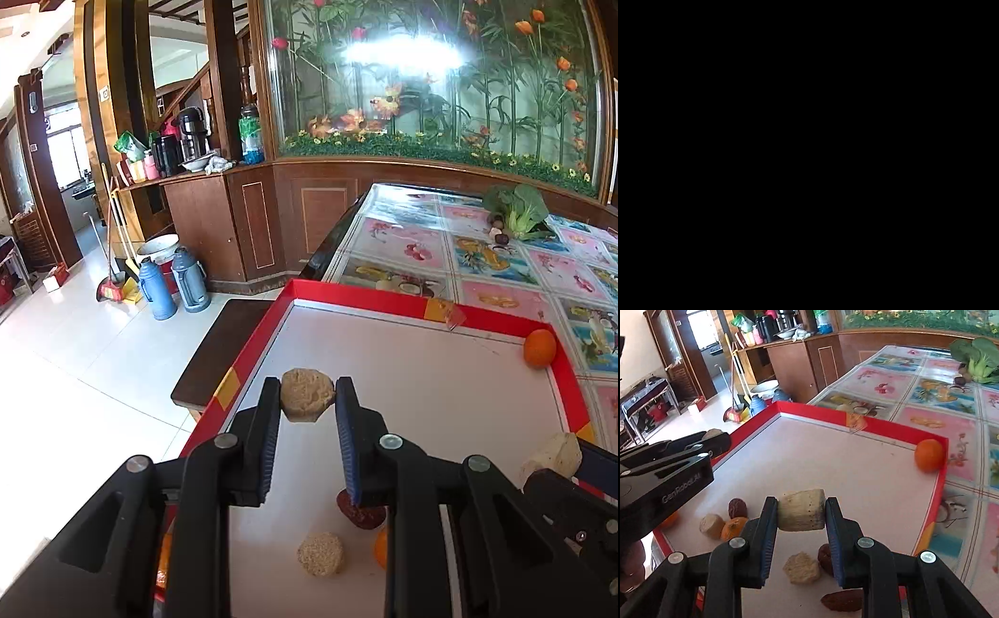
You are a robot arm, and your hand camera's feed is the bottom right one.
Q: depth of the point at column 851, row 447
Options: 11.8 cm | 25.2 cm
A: 25.2 cm
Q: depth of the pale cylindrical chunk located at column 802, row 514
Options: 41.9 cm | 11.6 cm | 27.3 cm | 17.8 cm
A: 11.6 cm
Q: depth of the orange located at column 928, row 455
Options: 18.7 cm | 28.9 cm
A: 18.7 cm
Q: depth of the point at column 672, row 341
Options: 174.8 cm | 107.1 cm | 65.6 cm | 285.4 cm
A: 285.4 cm
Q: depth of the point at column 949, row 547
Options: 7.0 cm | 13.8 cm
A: 13.8 cm
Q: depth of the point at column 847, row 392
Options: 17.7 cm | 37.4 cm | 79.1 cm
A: 37.4 cm
